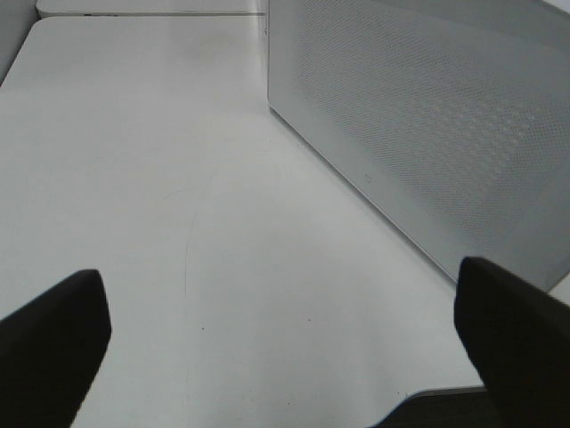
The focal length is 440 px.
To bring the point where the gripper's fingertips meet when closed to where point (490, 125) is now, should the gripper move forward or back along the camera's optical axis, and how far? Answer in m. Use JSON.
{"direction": "forward", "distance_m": 0.170}

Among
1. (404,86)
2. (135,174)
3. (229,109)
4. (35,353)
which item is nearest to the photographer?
(35,353)

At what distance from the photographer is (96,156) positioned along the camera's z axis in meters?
0.495

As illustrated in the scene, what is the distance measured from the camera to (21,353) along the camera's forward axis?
84mm

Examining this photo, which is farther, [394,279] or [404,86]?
[394,279]

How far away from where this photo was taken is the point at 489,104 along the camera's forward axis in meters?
0.284

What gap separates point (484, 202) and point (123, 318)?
304 mm

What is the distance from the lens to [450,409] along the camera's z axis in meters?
0.341

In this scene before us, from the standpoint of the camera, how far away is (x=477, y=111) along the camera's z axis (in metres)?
0.294

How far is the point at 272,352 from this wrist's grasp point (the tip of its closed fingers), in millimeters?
259

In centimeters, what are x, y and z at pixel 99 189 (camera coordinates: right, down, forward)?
(-19.3, -0.5, 46.4)

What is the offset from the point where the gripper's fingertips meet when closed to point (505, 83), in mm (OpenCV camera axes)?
(134, -99, 147)

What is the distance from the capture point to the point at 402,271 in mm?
412

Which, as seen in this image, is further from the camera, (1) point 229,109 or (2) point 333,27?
(1) point 229,109

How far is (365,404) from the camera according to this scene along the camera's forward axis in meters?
0.338

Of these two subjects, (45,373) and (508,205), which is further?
(508,205)

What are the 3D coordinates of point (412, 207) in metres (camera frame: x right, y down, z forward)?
(0.116, 0.011, 0.396)

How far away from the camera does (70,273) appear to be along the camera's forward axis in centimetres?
40.1

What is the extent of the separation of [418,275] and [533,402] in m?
0.329

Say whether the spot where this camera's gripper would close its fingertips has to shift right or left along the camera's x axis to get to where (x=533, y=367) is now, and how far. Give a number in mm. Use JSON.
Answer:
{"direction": "right", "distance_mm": 51}

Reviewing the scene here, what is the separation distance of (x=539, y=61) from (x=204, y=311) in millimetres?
305

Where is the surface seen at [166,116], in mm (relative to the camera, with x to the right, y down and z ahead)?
(-143, -96, 541)

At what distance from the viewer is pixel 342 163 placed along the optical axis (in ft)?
1.517

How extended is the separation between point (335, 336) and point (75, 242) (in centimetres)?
25.8

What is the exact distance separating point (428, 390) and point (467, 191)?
0.157m

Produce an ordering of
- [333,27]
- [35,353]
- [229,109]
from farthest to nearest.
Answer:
1. [229,109]
2. [333,27]
3. [35,353]

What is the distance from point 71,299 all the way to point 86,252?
0.343m
